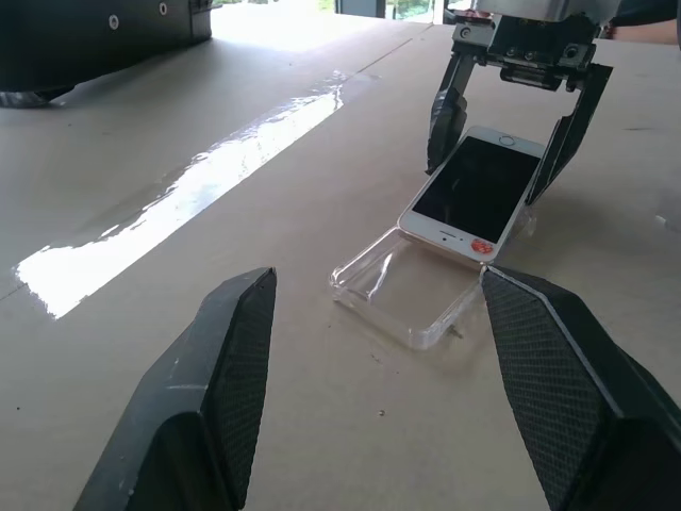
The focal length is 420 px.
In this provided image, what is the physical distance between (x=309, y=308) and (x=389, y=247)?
0.062 metres

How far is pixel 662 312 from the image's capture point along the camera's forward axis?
188mm

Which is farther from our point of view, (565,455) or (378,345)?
(378,345)

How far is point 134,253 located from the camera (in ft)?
0.760

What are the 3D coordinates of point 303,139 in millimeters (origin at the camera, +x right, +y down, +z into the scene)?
(-29, -93, 336)

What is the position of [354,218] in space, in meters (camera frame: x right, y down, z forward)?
(0.009, -0.023, 0.255)

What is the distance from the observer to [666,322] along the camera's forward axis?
0.602 feet

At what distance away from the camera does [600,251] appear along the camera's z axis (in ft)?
0.729

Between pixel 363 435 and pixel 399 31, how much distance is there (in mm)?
609

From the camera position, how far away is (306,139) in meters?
0.336

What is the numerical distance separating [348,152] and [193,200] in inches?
4.71

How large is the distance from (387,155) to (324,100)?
4.90 inches

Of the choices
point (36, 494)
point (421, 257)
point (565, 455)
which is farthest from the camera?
point (421, 257)

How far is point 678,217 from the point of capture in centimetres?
23.8

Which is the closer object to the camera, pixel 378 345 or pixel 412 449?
pixel 412 449

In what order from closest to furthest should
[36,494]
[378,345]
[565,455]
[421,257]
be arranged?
[565,455] < [36,494] < [378,345] < [421,257]

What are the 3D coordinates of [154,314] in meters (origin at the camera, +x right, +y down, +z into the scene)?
(-0.088, 0.028, 0.197)

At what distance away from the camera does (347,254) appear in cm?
23.0

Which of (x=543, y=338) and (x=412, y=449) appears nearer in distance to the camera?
(x=543, y=338)

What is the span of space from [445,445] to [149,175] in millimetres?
264

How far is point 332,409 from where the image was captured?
0.160m

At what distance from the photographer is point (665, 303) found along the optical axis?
0.191 m

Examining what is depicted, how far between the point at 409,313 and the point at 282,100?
0.944ft
